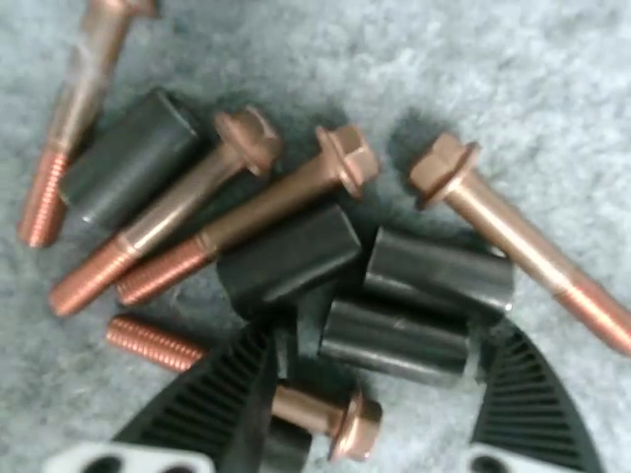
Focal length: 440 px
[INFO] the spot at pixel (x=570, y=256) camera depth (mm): 110
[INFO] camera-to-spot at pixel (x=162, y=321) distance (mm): 117
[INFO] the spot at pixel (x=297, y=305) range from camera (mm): 115
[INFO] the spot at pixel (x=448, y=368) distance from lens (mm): 101
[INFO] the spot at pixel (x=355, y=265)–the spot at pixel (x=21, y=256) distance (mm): 88
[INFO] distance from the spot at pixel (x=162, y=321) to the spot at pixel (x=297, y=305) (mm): 36
